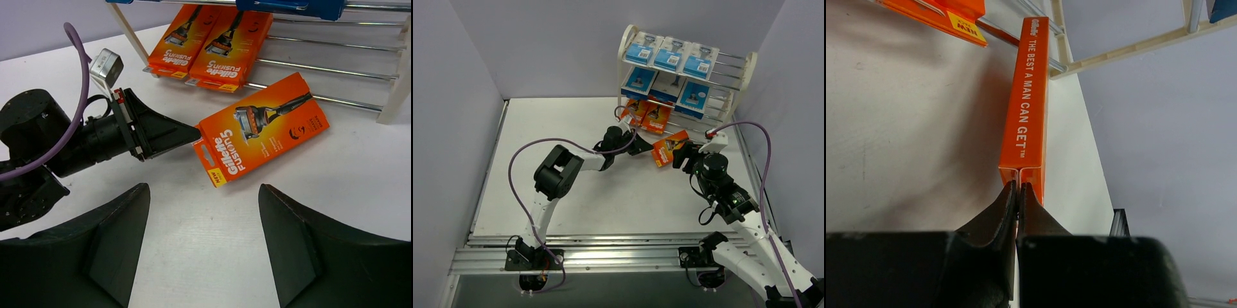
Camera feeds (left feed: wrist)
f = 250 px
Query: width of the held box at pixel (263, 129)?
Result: 10.0 centimeters
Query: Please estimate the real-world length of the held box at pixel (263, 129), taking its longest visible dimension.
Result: 19.7 centimeters
